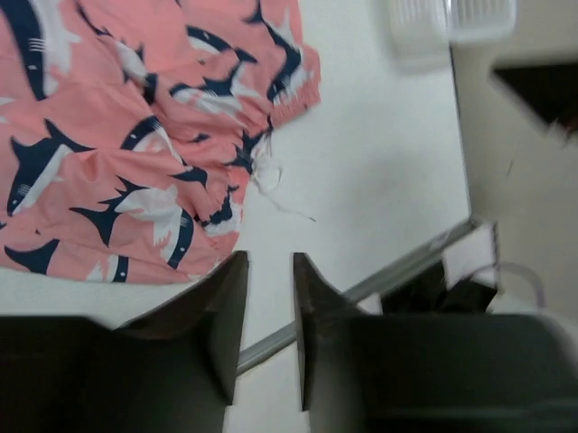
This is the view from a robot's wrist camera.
deeper of the spot at pixel (484, 294) and the spot at pixel (300, 261)	spot at pixel (484, 294)
range to the spot at pixel (573, 181) (mm)	678
3D dist the spot at pixel (379, 217) to the spot at pixel (208, 229) (mm)	322
point-to-point distance the spot at pixel (573, 181)–the spot at pixel (172, 66) (mm)	748
line length the spot at pixel (167, 197) to the spot at pixel (300, 261) (mm)	311
the spot at pixel (172, 66) camera depth (mm)	407
